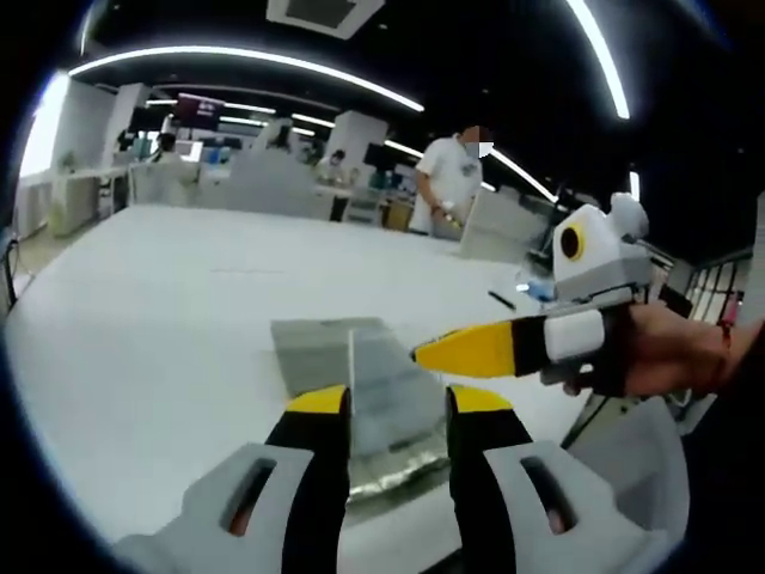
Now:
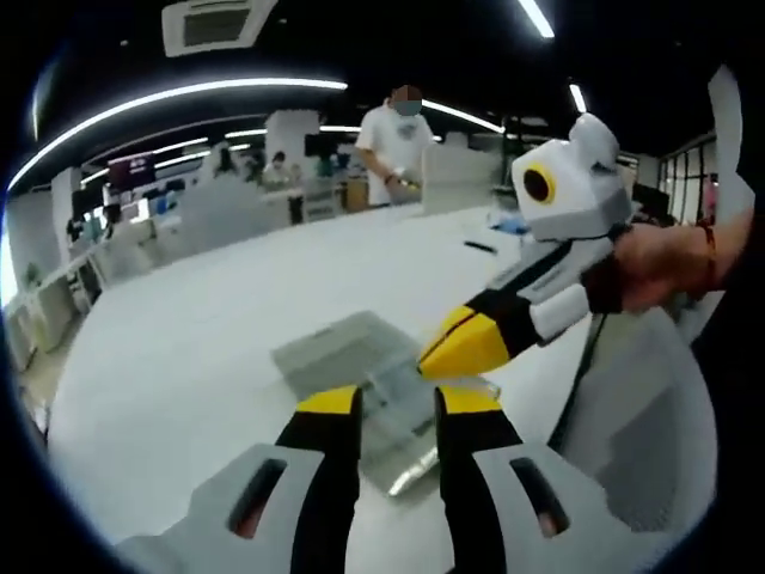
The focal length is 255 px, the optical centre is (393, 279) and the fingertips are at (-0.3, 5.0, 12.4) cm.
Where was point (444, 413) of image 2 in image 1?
[455, 412]
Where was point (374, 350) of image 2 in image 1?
[374, 356]
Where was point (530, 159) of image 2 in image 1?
[570, 219]
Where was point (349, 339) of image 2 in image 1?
[353, 337]
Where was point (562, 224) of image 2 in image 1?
[585, 278]
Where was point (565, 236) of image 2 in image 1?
[587, 292]
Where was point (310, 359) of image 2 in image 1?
[309, 343]
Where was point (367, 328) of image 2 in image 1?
[373, 333]
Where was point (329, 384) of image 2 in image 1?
[319, 372]
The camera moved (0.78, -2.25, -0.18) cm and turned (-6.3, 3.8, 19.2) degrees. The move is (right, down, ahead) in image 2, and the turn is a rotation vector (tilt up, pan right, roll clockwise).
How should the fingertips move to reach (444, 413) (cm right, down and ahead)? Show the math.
Match in image 1: (455, 412)
Lens distortion: too large to triangulate
Estimated depth ≈ 8.7 cm
Right of the camera ≈ 2.0 cm
Down from the camera ≈ 5.2 cm
Offset = (right, down, depth) - fingertips = (2.0, 5.2, 8.7) - (-0.3, 5.0, 12.4) = (2.3, 0.2, -3.7) cm
Would the fingertips close on that exact spot? maybe
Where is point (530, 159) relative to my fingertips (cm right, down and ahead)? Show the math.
Match in image 1: (570, 219)
Lens distortion: too large to triangulate
Estimated depth ≈ 13.3 cm
Right of the camera ≈ 8.7 cm
Down from the camera ≈ -7.6 cm
Offset = (right, down, depth) - fingertips = (8.7, -7.6, 13.3) - (-0.3, 5.0, 12.4) = (9.0, -12.6, 0.9) cm
Would the fingertips close on that exact spot? no
